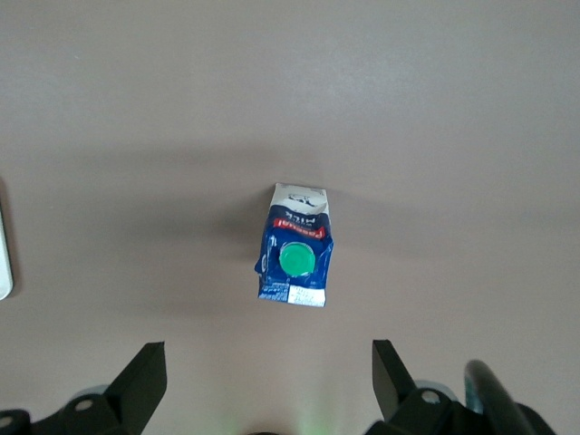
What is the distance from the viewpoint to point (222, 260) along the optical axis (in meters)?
0.563

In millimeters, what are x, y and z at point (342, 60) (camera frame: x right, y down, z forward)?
(68, -217, 477)

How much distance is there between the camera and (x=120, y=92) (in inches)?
19.28

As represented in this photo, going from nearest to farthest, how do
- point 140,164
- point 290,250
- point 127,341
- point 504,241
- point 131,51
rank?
point 290,250 → point 131,51 → point 140,164 → point 504,241 → point 127,341

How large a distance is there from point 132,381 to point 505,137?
0.560m

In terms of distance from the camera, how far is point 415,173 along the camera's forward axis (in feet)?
1.712

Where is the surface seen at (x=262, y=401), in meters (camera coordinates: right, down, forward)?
(-0.055, 0.337, 0.645)

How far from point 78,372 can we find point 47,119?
1.451 ft

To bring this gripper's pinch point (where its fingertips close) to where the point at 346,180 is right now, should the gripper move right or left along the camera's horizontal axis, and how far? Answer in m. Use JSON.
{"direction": "right", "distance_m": 0.092}

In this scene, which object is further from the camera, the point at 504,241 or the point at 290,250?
the point at 504,241

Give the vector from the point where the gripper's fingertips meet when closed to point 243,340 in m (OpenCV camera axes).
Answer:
(-0.074, 0.151, 0.443)

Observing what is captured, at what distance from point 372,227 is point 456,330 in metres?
0.243

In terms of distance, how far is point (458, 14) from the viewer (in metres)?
0.461

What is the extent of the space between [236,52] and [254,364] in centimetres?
50.8

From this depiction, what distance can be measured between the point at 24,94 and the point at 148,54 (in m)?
0.187

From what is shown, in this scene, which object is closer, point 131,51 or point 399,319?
point 131,51

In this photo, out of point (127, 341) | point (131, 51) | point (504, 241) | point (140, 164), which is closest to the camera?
point (131, 51)

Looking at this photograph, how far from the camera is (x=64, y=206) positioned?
1.763ft

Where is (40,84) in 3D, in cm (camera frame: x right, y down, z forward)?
(-35.3, -18.8, 48.7)

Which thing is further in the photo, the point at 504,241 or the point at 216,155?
the point at 504,241

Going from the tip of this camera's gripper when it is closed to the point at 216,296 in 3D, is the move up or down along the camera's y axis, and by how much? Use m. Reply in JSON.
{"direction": "down", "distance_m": 0.070}

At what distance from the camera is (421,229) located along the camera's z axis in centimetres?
54.7

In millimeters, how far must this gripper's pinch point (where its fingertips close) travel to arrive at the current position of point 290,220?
226

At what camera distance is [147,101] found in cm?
49.3

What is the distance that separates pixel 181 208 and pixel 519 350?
24.65 inches

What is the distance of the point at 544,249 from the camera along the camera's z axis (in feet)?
1.826

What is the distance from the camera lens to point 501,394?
0.380 feet
